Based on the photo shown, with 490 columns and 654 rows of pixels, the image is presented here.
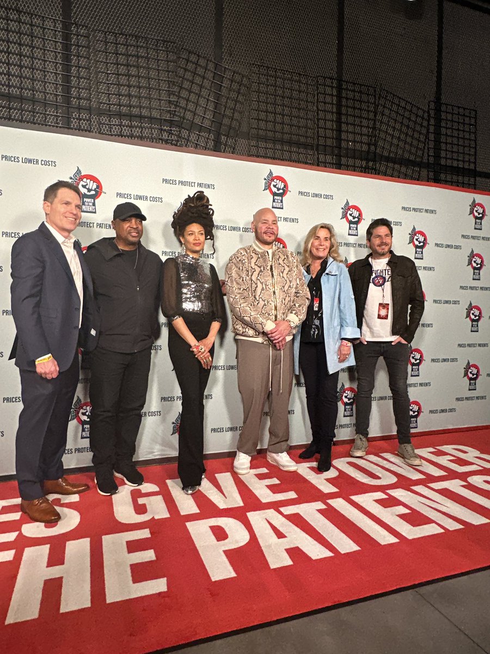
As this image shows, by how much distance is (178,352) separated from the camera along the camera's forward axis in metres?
2.54

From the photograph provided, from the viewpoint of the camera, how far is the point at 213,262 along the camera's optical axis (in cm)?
313

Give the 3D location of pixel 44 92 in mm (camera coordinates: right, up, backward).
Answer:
(-1520, 1772, -3195)

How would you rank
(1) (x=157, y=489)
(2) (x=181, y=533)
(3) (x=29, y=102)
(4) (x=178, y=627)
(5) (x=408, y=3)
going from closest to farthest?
1. (4) (x=178, y=627)
2. (2) (x=181, y=533)
3. (1) (x=157, y=489)
4. (3) (x=29, y=102)
5. (5) (x=408, y=3)

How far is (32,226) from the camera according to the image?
269 cm

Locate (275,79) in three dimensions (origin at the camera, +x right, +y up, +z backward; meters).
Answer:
(0.29, 2.32, -3.96)

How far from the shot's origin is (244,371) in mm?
2818

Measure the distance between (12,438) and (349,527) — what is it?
2138 mm

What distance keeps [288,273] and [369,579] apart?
5.90 feet

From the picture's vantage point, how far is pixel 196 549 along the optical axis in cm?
194

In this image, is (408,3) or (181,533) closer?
(181,533)

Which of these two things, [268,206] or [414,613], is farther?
[268,206]

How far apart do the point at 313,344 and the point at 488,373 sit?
2.19 meters

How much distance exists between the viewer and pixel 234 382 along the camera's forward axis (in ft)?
10.6

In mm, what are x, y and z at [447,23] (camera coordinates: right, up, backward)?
(2305, 3444, -4793)

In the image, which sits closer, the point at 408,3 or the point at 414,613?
the point at 414,613

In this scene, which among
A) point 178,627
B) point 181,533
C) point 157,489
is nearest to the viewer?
point 178,627

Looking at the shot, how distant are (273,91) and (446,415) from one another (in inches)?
136

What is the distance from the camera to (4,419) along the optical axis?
271 centimetres

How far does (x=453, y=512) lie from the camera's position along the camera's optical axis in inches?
93.2

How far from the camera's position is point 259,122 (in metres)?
3.85

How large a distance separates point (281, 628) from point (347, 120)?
4.29 m

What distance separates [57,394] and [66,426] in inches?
9.2
